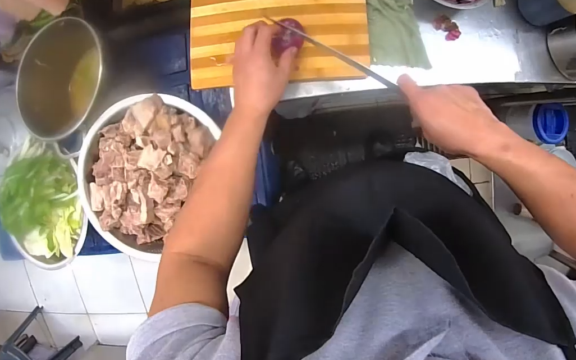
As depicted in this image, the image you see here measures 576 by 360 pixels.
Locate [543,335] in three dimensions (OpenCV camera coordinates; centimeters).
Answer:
(15.0, 9.4, 14.8)

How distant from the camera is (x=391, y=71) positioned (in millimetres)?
553

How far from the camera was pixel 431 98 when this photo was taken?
376mm

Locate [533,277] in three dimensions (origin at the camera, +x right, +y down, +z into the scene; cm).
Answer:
(19.0, 7.7, 21.3)

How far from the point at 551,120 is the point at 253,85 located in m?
1.147

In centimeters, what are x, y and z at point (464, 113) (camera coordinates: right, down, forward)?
(20.0, -7.9, 35.2)

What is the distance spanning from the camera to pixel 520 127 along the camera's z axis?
44.75 inches

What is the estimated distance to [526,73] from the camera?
551mm

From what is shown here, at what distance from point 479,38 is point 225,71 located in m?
0.469

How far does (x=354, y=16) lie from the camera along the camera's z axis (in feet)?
1.716

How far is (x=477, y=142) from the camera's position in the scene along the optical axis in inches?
13.11

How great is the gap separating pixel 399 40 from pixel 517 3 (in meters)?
0.297

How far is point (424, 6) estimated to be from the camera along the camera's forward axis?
541 millimetres

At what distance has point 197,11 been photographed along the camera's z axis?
0.536m

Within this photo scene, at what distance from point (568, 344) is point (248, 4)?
0.606 meters

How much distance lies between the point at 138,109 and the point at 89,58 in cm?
31.9

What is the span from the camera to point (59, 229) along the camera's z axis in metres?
0.784
